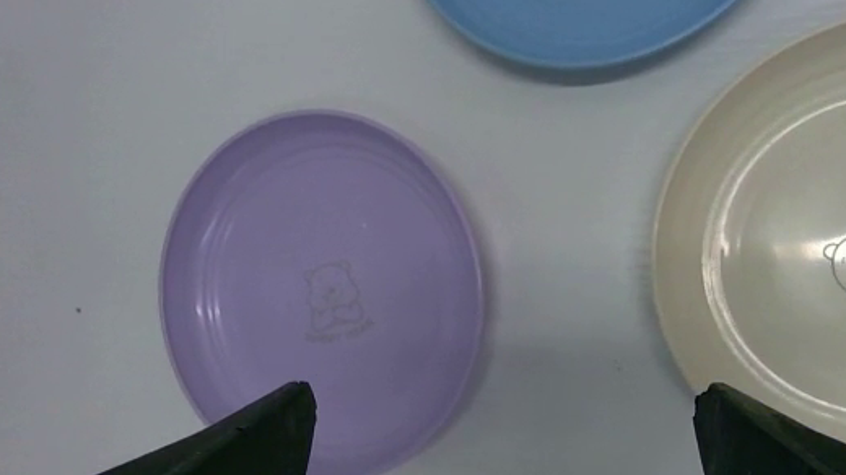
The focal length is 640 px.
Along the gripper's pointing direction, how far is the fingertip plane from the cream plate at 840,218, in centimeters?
Around 13.0 cm to go.
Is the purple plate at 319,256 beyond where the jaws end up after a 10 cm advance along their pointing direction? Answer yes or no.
yes
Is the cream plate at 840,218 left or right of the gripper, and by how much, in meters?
Just about 0.148 m right.
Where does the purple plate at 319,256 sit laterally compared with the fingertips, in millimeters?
Probably 105 mm left.
